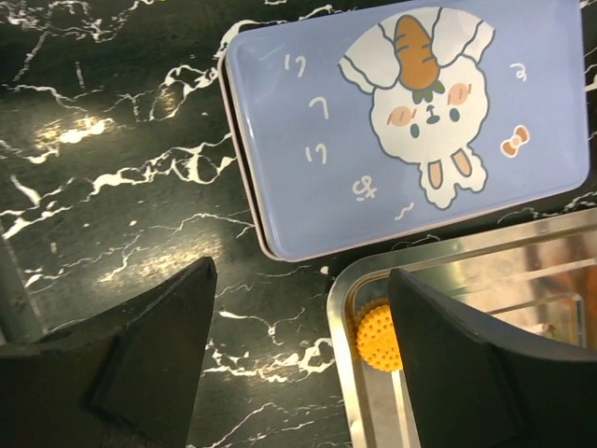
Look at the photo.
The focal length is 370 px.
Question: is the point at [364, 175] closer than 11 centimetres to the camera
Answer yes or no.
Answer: no

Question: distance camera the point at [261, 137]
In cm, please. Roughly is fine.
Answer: 18 centimetres

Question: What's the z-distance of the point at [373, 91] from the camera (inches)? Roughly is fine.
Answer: 7 inches

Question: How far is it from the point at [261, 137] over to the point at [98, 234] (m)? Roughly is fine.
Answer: 0.14 metres

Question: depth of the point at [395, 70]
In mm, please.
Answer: 185 millimetres

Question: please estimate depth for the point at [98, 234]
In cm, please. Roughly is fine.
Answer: 24 centimetres

